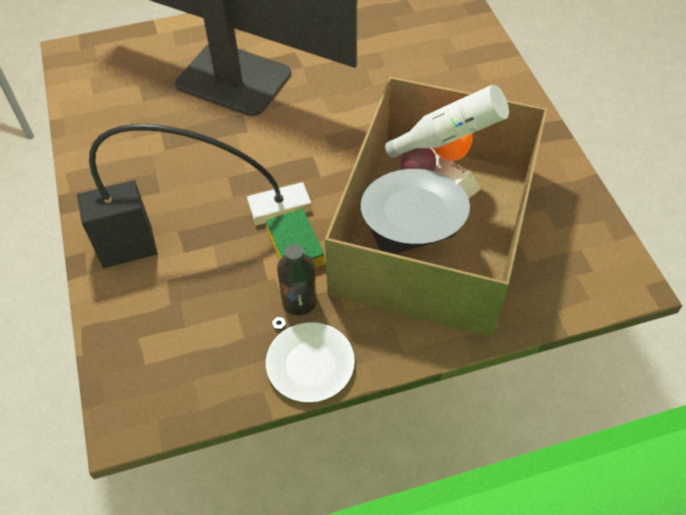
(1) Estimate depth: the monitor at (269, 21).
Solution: 151 centimeters
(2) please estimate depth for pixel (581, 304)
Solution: 137 centimeters
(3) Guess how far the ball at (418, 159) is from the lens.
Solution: 139 centimeters
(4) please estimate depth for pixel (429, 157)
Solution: 140 centimeters
